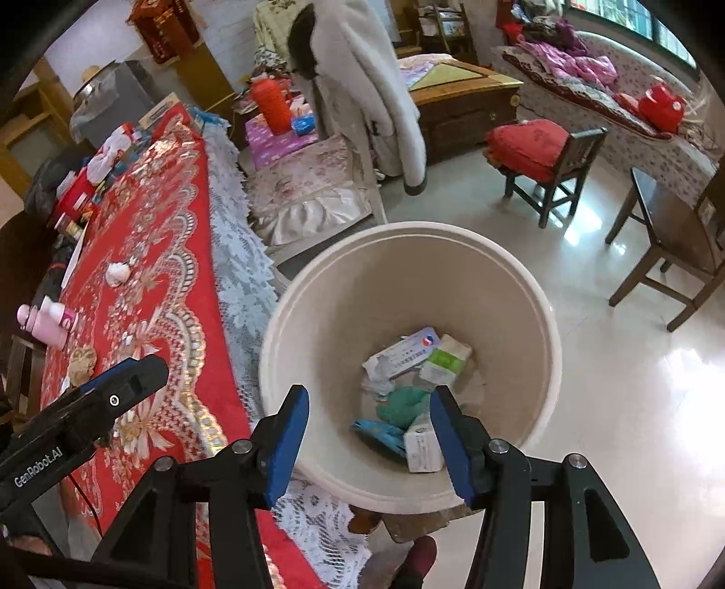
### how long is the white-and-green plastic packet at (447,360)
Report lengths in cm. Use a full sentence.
The maximum extent of the white-and-green plastic packet at (447,360) is roughly 7.5 cm.

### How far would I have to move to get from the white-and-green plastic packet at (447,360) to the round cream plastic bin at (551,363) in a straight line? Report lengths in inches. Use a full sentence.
distance from the white-and-green plastic packet at (447,360) to the round cream plastic bin at (551,363) is roughly 8.7 in

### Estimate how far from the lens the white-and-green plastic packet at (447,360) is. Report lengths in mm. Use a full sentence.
In camera coordinates, the white-and-green plastic packet at (447,360) has a depth of 399 mm.

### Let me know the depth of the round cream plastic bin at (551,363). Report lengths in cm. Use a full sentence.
The round cream plastic bin at (551,363) has a depth from the camera of 18.2 cm.

